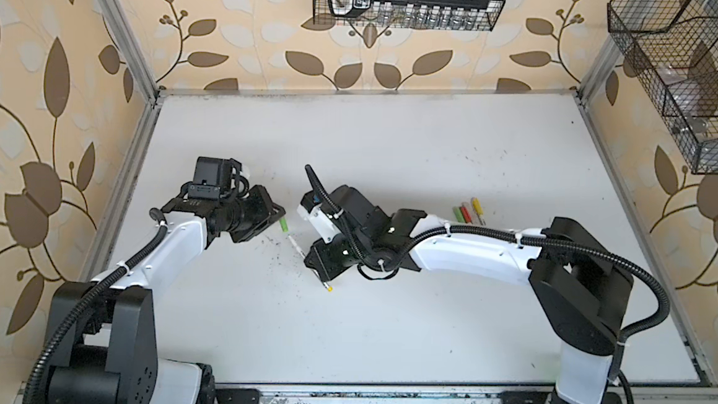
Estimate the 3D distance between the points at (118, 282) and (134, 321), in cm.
4.5
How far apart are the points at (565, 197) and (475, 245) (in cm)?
57.4
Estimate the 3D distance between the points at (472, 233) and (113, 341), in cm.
41.1
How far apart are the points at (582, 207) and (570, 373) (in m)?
0.49
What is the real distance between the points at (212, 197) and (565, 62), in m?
0.98
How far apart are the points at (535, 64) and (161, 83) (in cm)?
102.4
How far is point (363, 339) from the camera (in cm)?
83.6
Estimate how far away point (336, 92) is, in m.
1.28
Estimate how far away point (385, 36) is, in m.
1.14
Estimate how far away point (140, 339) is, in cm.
44.0
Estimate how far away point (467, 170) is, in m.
1.10
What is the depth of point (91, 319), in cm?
48.0
